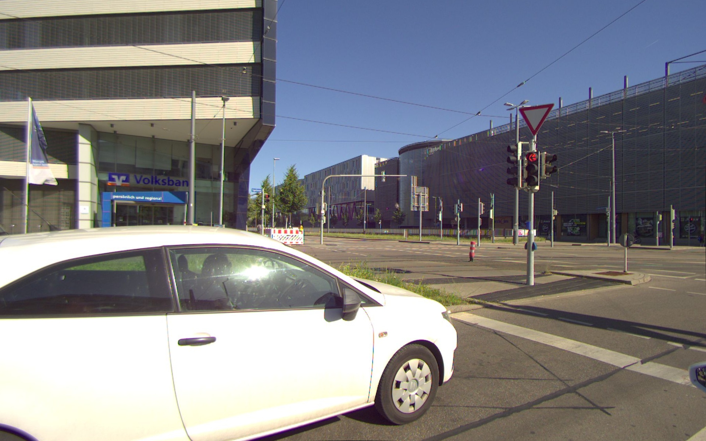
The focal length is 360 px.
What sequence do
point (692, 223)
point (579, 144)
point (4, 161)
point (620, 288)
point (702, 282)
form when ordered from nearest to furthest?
point (620, 288), point (702, 282), point (4, 161), point (692, 223), point (579, 144)

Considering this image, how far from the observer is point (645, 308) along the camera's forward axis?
642 centimetres

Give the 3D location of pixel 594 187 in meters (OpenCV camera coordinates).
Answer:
(40.01, -5.66, 60.76)

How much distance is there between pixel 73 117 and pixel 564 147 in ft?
230

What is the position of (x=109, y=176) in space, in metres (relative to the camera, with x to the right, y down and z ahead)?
(-19.76, -3.58, 29.10)

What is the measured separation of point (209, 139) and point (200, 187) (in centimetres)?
432

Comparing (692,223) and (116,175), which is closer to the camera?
(116,175)

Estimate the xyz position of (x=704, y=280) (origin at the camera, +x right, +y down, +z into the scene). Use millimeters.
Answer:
(9427, 1487, 9788)

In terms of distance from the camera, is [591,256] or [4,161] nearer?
[591,256]

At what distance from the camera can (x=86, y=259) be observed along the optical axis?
6.03ft

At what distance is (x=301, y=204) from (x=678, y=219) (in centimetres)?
5338

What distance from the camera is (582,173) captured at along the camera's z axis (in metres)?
62.7

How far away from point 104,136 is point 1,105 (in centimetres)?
644

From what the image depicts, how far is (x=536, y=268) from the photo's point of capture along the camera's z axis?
11419 millimetres

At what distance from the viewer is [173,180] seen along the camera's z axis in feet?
103

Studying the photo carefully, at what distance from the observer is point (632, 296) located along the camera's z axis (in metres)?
7.50

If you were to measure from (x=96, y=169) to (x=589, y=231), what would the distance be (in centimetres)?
6957

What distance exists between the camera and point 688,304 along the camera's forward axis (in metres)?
6.81

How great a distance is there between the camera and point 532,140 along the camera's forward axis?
9119 mm

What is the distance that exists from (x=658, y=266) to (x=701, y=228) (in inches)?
2019

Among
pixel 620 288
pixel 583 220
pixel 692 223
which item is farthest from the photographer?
pixel 583 220

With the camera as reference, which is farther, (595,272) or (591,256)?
(591,256)

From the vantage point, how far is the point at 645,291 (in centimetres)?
789
